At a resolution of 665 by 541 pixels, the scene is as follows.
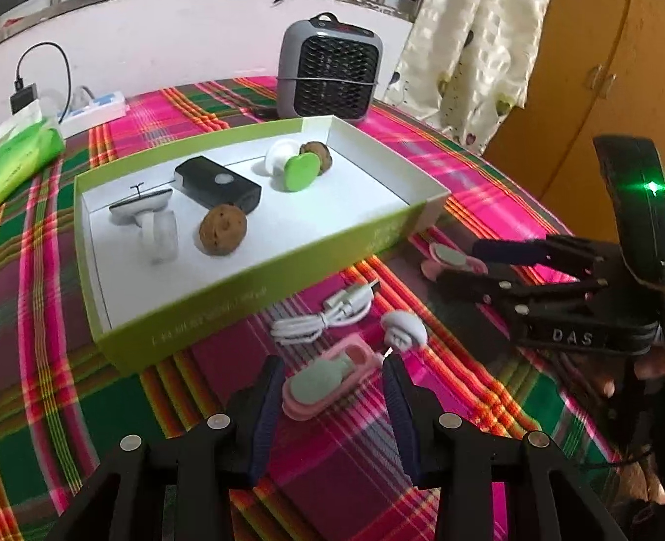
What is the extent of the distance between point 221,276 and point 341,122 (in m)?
0.195

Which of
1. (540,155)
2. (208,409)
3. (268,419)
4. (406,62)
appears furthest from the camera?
(540,155)

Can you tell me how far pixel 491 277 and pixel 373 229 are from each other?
0.243 feet

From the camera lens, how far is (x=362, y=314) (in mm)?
160

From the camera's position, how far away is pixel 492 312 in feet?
0.621

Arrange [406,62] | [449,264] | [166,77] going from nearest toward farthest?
1. [449,264]
2. [166,77]
3. [406,62]

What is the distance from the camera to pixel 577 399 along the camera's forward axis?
0.149m

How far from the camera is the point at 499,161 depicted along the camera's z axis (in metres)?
0.888

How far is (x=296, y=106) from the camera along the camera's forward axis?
0.294 m

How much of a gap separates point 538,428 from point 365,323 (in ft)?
0.418

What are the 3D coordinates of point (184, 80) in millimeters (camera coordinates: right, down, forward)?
(-271, -355, 430)

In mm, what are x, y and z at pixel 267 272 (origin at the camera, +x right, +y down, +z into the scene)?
(-29, 1, 132)

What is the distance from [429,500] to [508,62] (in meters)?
0.981

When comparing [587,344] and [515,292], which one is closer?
[587,344]

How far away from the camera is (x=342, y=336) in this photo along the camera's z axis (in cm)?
15.4

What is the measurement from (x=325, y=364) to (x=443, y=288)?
0.333 ft

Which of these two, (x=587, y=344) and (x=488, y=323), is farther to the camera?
(x=488, y=323)

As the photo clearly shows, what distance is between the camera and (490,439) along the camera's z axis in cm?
6.7

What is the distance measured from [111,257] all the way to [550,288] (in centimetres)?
25.1

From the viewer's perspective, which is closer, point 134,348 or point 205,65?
point 134,348

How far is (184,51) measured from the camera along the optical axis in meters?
0.389

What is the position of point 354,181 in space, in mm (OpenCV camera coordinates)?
(19, -79, 258)

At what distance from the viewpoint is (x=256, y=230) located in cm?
19.1
